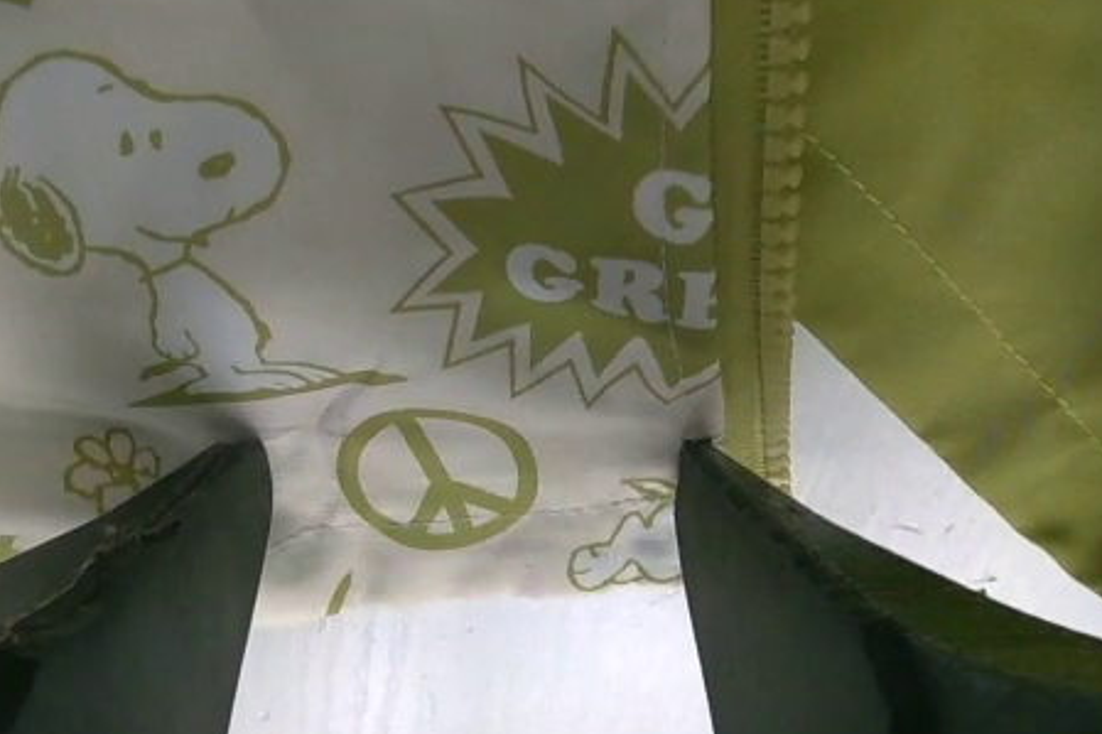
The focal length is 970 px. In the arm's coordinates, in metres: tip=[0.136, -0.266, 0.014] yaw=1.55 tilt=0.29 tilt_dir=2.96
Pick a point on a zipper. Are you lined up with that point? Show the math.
Zipper: pixel (762, 119)
Where the gripper would land: (468, 465)
Gap right in the picture ≈ 0.032 m
Gap up in the picture ≈ 0.061 m
Picture right, in the arm's axes = (cos(yaw), sin(yaw)) = (cos(1.55), sin(1.55)) = (0.021, 1.000)
Picture up, in the arm's axes = (-sin(yaw), cos(yaw)) = (-1.000, 0.021)
Move = gap right × picture right + gap up × picture up = 0.032 × (0.021, 1.000) + 0.061 × (-1.000, 0.021) = (-0.060, 0.033) m
Target = tip + move = (0.136, -0.266) + (-0.060, 0.033) = (0.076, -0.233) m
Distance to move = √((-0.060)² + 0.033²) = 0.068 m
Lined up (within 0.02 m)? 0.068 ≥ 0.02, so no
